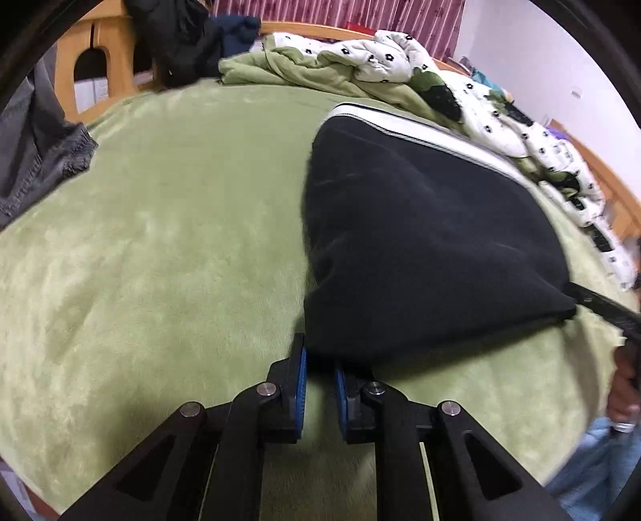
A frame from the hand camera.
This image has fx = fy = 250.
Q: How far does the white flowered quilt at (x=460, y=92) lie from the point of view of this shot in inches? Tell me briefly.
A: Around 21.1 in.
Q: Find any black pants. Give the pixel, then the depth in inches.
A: (x=421, y=240), 4.7 in
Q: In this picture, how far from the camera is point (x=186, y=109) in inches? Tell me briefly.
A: That's 14.0 in.
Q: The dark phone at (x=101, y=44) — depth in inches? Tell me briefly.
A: This photo doesn't show any dark phone.
